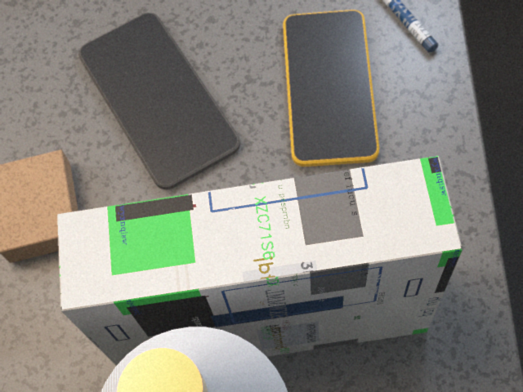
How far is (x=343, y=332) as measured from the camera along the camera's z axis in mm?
575

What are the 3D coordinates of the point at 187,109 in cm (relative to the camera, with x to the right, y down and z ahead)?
(-6.1, -7.1, 68.7)

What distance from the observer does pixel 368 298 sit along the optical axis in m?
0.509

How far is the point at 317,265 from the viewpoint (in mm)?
452

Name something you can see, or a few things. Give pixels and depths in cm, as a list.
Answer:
- box [266, 260]: 45.5 cm

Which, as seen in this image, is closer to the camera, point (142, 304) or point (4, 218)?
point (142, 304)

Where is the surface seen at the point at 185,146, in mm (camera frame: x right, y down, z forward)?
(-61, -40, 673)

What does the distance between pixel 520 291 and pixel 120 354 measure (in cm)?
119.0

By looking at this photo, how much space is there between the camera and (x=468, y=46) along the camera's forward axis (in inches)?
71.36

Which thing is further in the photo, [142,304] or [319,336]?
[319,336]

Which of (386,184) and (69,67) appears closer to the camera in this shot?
(386,184)

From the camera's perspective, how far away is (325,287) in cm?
47.8

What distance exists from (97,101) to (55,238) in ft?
0.445

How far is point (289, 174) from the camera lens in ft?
2.185

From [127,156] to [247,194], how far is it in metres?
0.236

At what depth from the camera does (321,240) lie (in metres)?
0.458

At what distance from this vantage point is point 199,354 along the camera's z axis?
336 mm

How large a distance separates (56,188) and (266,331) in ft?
0.698
